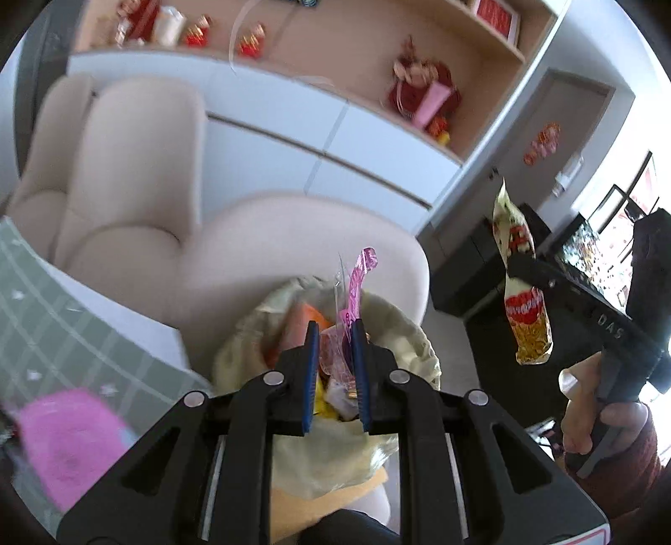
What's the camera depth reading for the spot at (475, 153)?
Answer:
69 cm.
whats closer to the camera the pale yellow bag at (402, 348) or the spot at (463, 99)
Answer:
The pale yellow bag at (402, 348).
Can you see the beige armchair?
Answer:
Yes.
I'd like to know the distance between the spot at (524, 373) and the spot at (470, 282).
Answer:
75 cm.
